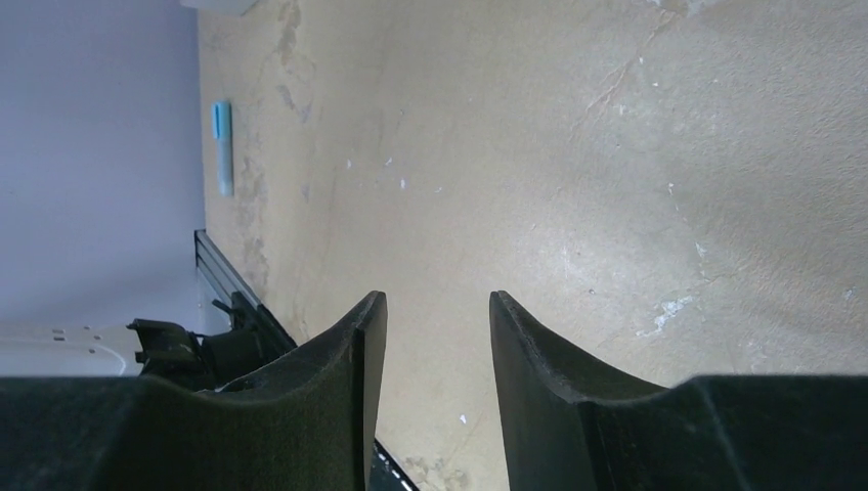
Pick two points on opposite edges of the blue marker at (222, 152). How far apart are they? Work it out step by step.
Actual size ≈ 11.8 cm
Edges: (221, 100), (224, 195)
Size in pixels = sqrt((224 - 221)^2 + (195 - 100)^2) = 95 px
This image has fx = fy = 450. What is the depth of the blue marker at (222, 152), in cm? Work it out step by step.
Distance from the camera = focal length * actual size / size in pixels = 450 * 11.8 / 95 = 55.9 cm
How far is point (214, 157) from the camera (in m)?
0.61
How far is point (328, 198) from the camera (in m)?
0.39
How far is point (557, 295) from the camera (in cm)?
22.8
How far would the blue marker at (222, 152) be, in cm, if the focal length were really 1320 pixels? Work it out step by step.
Distance from the camera = focal length * actual size / size in pixels = 1320 * 11.8 / 95 = 164.0 cm
